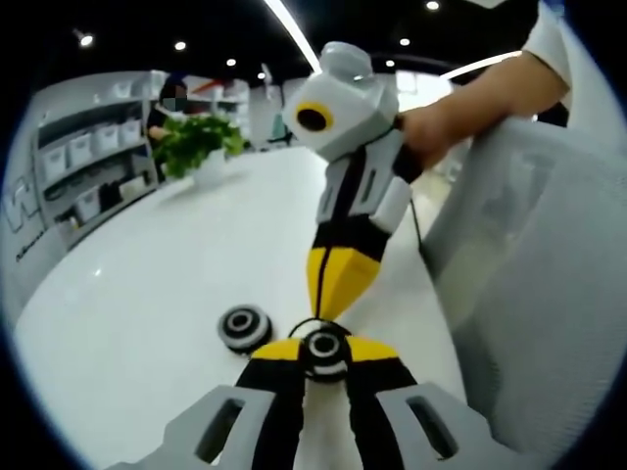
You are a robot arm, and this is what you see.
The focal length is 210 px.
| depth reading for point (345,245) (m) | 0.126 |
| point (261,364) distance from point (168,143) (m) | 0.749 |
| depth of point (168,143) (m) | 0.503 |
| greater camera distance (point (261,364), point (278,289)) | point (278,289) |
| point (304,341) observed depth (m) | 0.124 |
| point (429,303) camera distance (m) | 0.165 |
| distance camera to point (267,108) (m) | 4.091 |
